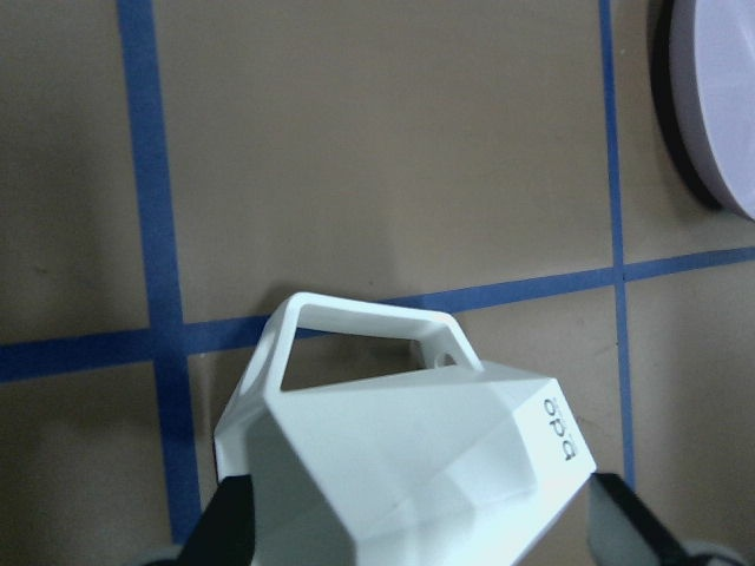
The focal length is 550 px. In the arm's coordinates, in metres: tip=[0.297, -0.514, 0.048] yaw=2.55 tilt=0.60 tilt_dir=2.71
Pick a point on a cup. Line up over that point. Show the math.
Cup: pixel (400, 460)
Going straight down, the gripper lands at: (422, 480)
Offset right in the picture ≈ -0.018 m
Offset up in the picture ≈ 0.013 m
Picture right, in the arm's axes = (cos(yaw), sin(yaw)) = (cos(2.55), sin(2.55)) = (-0.830, 0.558)
Picture up, in the arm's axes = (-sin(yaw), cos(yaw)) = (-0.558, -0.830)
Move = offset right · picture right + offset up · picture up = -0.018 · (-0.830, 0.558) + 0.013 · (-0.558, -0.830) = (0.008, -0.021) m
Target = tip + move = (0.297, -0.514) + (0.008, -0.021) = (0.305, -0.535) m
Distance to move = √(0.008² + (-0.021)²) = 0.022 m
Lined up before the move (within 0.02 m)? 0.022 ≥ 0.02, so no
